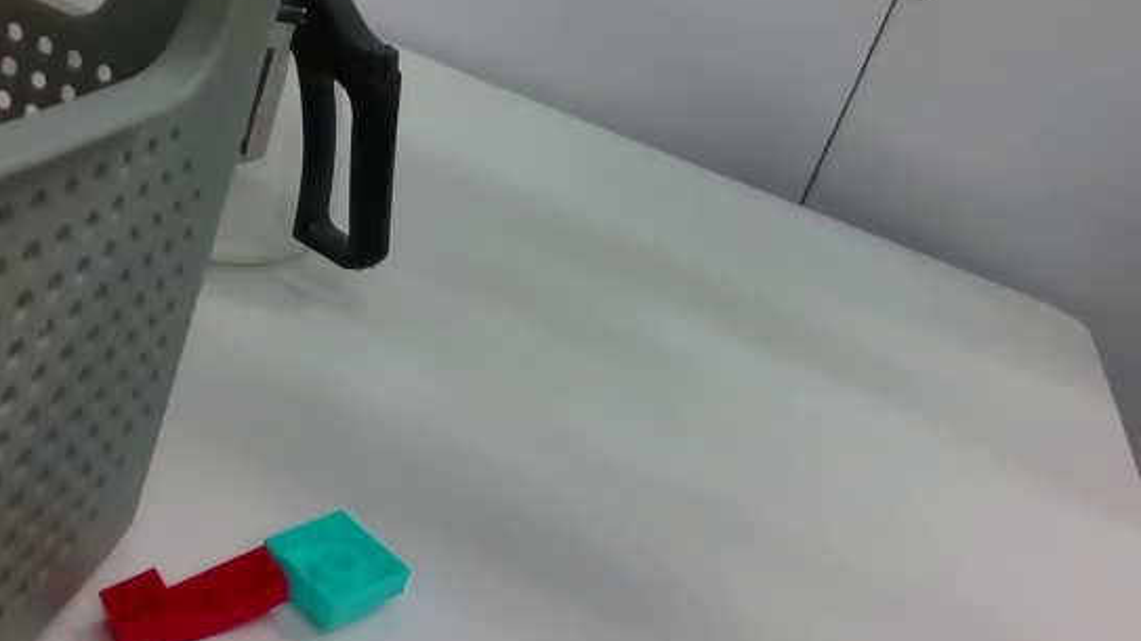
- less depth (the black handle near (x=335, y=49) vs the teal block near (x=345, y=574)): The teal block
